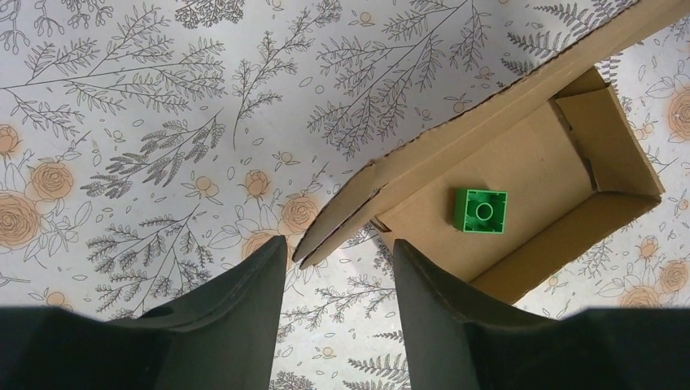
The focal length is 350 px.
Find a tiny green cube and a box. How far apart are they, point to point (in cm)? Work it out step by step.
Tiny green cube: at (480, 205), depth ≈ 25.6 cm
Box: at (542, 145), depth ≈ 27.5 cm
Gap across the image ≈ 7.3 cm
Depth gap = 27.5 − 25.6 = 1.9 cm
Straight-line distance = √(gap across the image² + depth gap²) = √(7.3² + 1.9²) = 7.5 cm
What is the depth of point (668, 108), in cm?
28.8
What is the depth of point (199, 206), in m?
0.258
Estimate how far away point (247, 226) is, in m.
0.264
